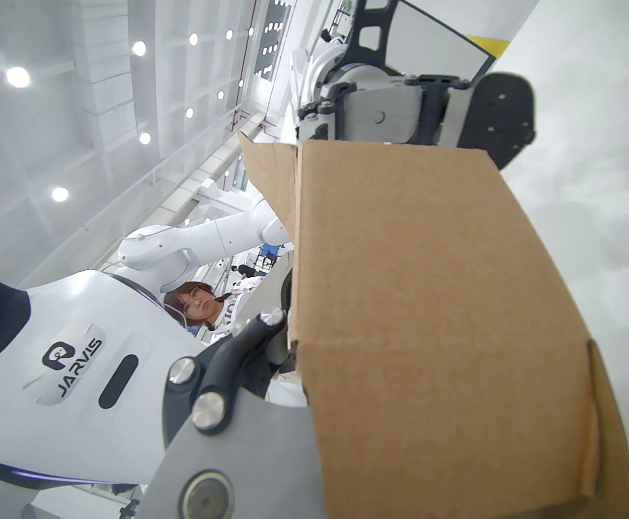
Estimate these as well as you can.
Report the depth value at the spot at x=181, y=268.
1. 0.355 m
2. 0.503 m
2. 0.503 m
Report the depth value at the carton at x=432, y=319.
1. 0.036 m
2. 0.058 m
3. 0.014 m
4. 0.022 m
2. 0.058 m
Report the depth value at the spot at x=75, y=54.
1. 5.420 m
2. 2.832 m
2. 2.832 m
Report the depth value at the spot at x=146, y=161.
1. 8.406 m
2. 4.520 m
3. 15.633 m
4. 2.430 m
2. 4.520 m
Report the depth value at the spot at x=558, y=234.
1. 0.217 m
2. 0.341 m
1. 0.217 m
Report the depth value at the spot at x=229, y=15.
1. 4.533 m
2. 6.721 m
1. 4.533 m
